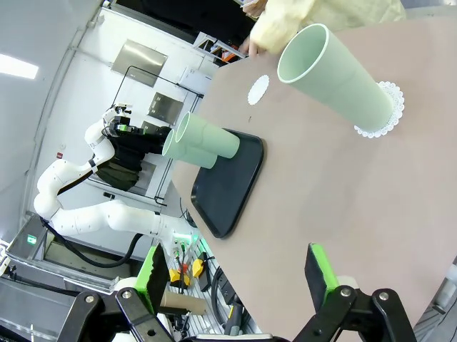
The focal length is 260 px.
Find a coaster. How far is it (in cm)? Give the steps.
Position in the image: (258, 90)
Edges: (249, 103), (267, 75)
Span in pixels = √((267 - 249)² + (103 - 75)²) = 33 px
Real span ≈ 9.6 cm
Depth = focal length × real span / span in pixels = 260 × 9.6 / 33 = 75.6 cm
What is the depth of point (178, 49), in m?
3.99
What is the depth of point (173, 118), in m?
4.33
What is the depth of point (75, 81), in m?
3.47
